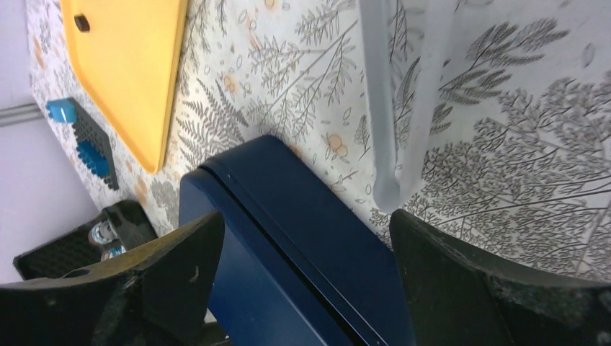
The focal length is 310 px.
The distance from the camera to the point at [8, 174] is 0.736 m.
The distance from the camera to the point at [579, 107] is 0.119 m.
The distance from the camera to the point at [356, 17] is 0.162 m.
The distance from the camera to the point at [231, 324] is 0.266 m.
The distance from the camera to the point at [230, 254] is 0.209 m.
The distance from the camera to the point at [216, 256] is 0.136 m.
